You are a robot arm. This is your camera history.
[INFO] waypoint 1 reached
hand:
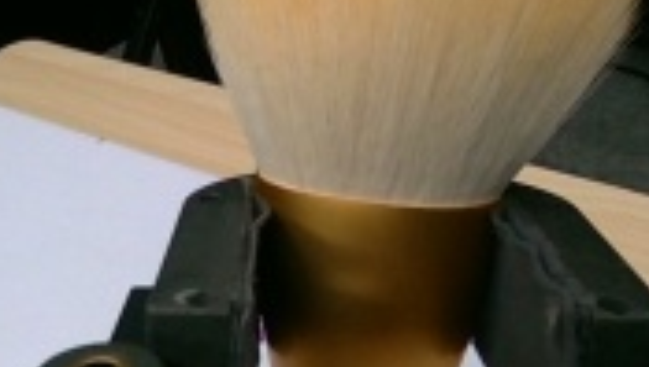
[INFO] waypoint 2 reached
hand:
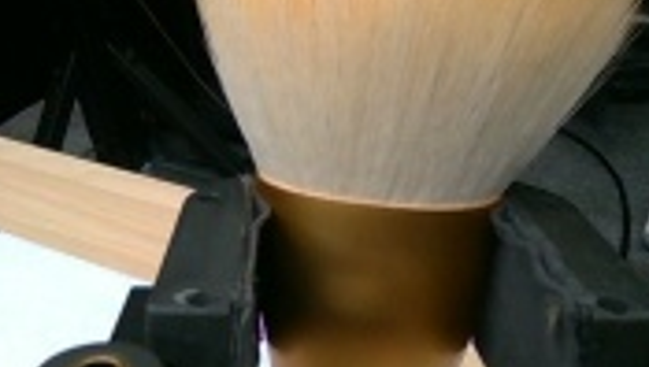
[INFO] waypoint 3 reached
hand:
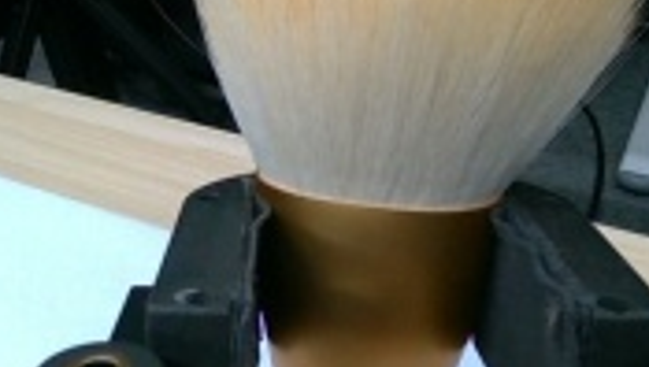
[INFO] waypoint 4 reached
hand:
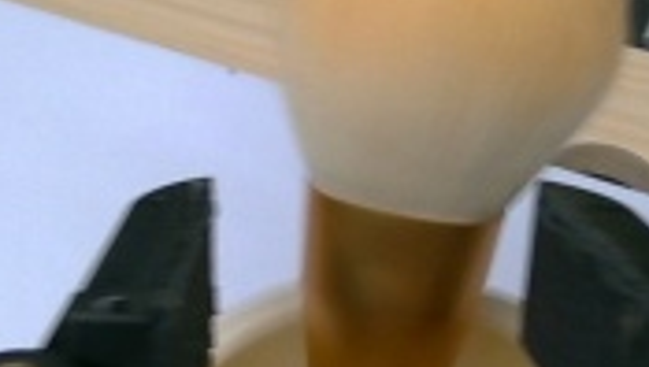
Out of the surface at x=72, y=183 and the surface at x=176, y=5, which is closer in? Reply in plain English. The surface at x=72, y=183, I think.
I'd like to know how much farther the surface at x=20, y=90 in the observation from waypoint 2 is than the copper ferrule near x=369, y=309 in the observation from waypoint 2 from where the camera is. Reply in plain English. About 1293 mm further away.
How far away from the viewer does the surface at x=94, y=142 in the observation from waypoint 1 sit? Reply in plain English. The camera is 480 mm from the surface at x=94, y=142 in the observation from waypoint 1.
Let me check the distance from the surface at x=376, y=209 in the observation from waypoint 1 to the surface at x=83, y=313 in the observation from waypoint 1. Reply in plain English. 325 mm or so.
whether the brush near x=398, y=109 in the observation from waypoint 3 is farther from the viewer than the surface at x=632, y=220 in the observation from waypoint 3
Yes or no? no
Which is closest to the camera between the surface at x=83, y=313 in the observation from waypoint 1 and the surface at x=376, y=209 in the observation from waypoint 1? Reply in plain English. The surface at x=376, y=209 in the observation from waypoint 1, by the look of it.
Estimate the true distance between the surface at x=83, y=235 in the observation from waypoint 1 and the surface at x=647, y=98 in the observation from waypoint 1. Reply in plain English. About 1376 mm.
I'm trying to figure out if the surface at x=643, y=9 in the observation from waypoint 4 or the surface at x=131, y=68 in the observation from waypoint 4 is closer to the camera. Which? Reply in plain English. I'd say the surface at x=131, y=68 in the observation from waypoint 4.
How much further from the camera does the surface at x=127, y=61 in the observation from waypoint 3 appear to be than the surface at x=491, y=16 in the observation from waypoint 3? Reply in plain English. Roughly 1429 mm.
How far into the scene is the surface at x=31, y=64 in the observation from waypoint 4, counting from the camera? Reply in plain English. Depth: 339 mm.
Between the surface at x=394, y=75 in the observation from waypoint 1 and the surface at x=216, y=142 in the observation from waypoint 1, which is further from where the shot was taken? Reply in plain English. The surface at x=216, y=142 in the observation from waypoint 1, by depth.
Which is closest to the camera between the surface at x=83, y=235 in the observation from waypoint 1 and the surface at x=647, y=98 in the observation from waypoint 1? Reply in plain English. I'd say the surface at x=83, y=235 in the observation from waypoint 1.
